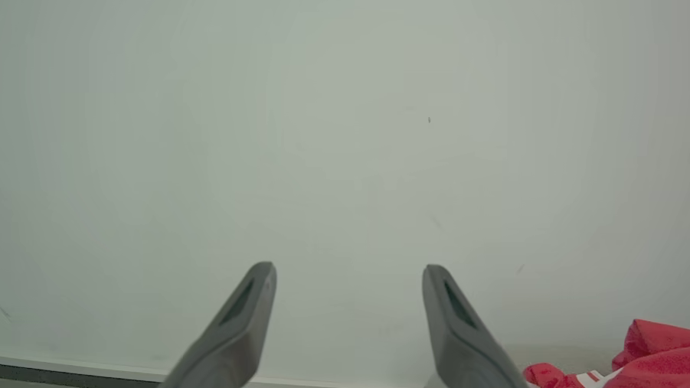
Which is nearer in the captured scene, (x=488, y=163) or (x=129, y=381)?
(x=488, y=163)

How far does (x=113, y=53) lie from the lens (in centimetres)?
64.8

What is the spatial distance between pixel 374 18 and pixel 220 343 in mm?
595

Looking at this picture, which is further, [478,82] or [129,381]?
[129,381]

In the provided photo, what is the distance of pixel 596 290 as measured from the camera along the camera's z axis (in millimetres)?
637

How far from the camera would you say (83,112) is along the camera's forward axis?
675 millimetres

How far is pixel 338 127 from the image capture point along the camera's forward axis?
63.2 centimetres

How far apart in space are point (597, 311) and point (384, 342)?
0.401 m

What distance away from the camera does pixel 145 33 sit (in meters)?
0.636

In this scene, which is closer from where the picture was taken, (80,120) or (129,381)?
(80,120)

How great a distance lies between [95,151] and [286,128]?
0.354m

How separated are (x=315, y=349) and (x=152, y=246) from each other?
14.78 inches

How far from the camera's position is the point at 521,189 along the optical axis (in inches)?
24.29

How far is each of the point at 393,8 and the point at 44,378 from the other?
1.062 m

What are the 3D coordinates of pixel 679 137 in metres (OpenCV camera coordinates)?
(0.520, -0.090, 0.571)

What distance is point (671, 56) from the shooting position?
55.2 centimetres

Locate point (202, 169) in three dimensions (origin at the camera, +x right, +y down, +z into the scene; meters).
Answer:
(-0.251, -0.041, 0.673)

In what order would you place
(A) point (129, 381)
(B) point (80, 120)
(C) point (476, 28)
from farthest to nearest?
(A) point (129, 381)
(B) point (80, 120)
(C) point (476, 28)

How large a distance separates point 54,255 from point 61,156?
0.683ft

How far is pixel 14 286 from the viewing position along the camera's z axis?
76.9 centimetres

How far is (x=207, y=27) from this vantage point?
623mm

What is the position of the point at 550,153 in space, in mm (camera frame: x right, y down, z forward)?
(327, -65, 601)

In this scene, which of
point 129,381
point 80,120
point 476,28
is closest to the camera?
point 476,28
